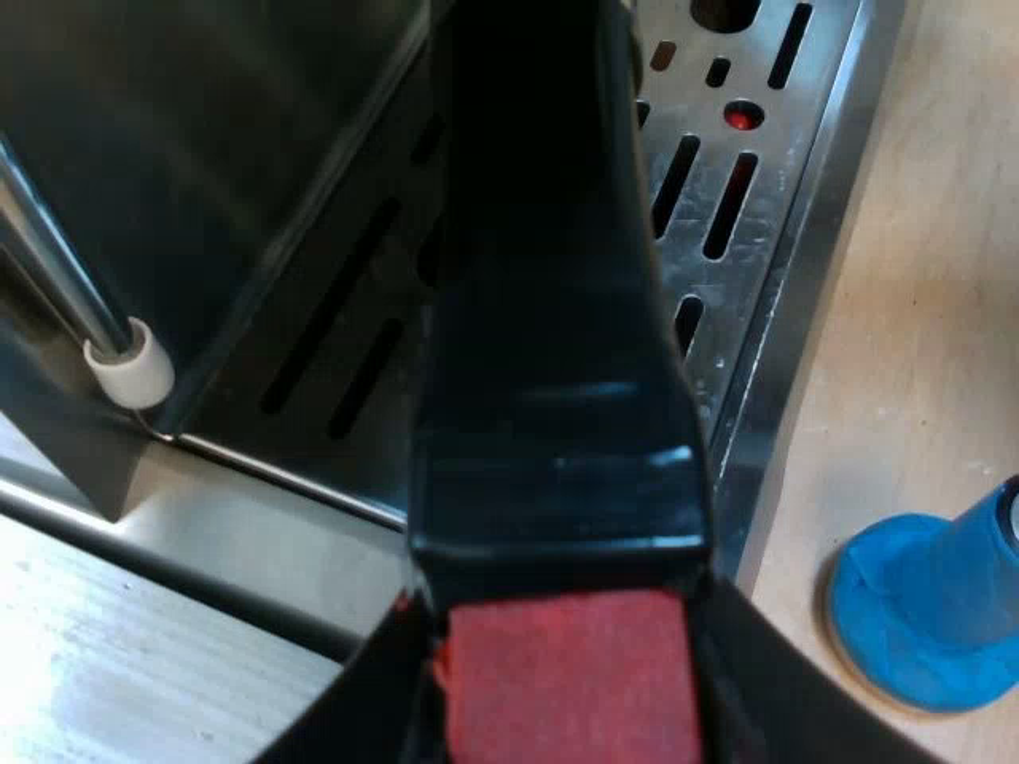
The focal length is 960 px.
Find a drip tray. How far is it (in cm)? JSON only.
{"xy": [749, 175], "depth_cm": 25.3}
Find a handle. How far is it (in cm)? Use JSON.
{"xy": [542, 319], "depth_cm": 8.9}
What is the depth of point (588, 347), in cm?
8.7
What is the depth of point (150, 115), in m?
0.173
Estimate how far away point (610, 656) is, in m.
0.076
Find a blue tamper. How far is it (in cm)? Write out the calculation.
Position in the image: (932, 611)
Edge pixels: (922, 514), (922, 709)
Size in pixels = 709 - 514 = 195 px
Physical size ≈ 4.9 cm
Distance from the camera = focal length · physical size / size in pixels = 960 · 4.9 / 195 = 24.1 cm
